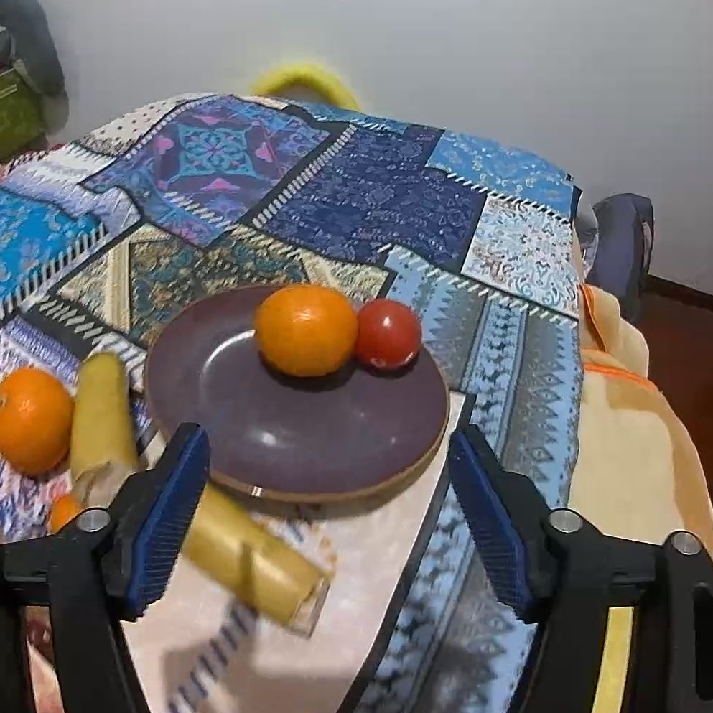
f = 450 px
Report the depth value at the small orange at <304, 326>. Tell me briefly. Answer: Seen from the camera, the small orange at <304, 326> lies at a depth of 0.264 metres.
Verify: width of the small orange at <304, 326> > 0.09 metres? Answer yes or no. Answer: No.
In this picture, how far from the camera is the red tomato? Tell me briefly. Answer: Seen from the camera, the red tomato lies at a depth of 0.287 metres.
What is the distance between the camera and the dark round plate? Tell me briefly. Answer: Seen from the camera, the dark round plate lies at a depth of 0.258 metres.
